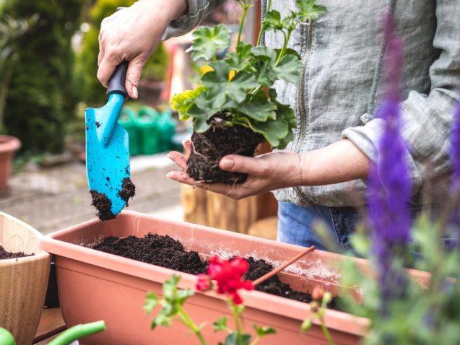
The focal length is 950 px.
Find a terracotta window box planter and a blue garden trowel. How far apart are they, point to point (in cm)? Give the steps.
Terracotta window box planter: pixel (174, 344), depth ≈ 133.9 cm
Blue garden trowel: pixel (108, 151), depth ≈ 156.0 cm
Gap in the image plane ≈ 30.0 cm
Depth gap = 156.0 − 133.9 = 22.1 cm
Straight-line distance = √(gap in the image plane² + depth gap²) = √(30.0² + 22.1²) = 37.3 cm
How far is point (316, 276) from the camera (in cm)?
144.5
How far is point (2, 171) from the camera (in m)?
4.070
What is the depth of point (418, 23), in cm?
144.7
